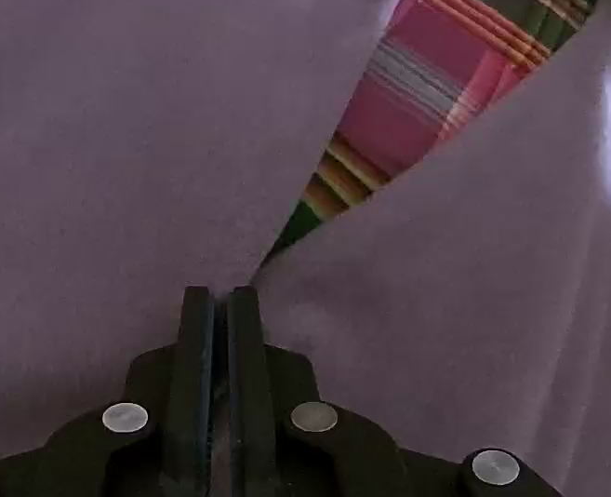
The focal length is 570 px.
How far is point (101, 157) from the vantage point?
5.55 inches

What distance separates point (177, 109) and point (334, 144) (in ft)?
0.168

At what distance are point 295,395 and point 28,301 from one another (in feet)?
0.218

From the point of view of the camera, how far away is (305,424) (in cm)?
8.1

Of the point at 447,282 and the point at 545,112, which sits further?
the point at 545,112

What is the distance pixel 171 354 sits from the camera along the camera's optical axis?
0.102 metres

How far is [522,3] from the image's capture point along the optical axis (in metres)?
0.259

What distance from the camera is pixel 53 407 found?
0.110 metres

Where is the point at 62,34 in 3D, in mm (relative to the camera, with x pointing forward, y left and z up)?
(154, 73, 64)

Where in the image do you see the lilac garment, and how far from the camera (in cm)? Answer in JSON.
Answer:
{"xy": [6, 110], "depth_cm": 13.8}

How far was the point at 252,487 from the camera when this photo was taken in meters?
0.073

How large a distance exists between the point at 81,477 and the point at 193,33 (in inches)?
5.66

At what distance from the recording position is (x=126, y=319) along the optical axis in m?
0.124

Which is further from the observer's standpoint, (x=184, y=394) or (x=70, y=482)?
(x=184, y=394)

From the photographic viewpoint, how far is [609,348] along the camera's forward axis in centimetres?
16.9

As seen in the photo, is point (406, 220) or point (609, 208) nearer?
point (406, 220)

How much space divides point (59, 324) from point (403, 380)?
0.081 metres

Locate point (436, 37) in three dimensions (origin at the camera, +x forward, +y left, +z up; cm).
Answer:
(22.3, -5.7, 8.5)
